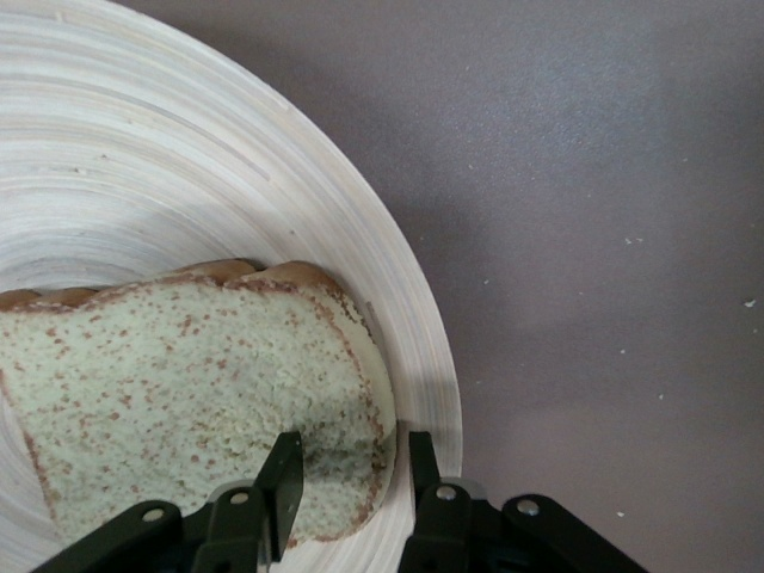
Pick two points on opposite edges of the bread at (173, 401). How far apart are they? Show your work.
Actual size ≈ 14.3 cm
Endpoints: (10, 403), (392, 399)
Apparent size = √((392 − 10)² + (403 − 399)²) = 382 px
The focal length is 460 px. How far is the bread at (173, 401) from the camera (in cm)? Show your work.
Depth = focal length × actual size ÷ apparent size = 460 × 14.3 ÷ 382 = 17.2 cm
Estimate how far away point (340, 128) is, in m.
0.181
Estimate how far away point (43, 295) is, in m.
0.168
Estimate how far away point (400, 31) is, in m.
0.173
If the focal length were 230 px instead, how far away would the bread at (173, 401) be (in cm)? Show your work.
Depth = focal length × actual size ÷ apparent size = 230 × 14.3 ÷ 382 = 8.6 cm
